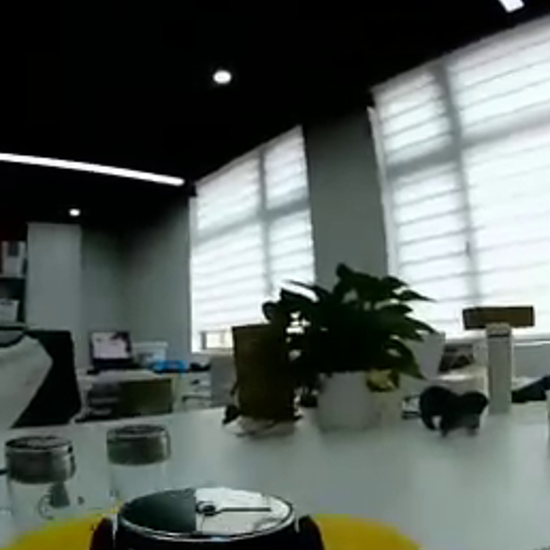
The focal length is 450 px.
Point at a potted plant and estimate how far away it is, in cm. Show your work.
Location: (350, 331)
Edges: (293, 371), (412, 318)
Apparent size = √((412 − 293)² + (371 − 318)²) = 130 px
Actual size ≈ 28.9 cm
Distance = focal length × actual size ÷ apparent size = 450 × 28.9 ÷ 130 = 100.0 cm
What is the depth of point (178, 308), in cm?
480.8
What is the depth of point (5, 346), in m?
1.165
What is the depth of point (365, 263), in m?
2.769
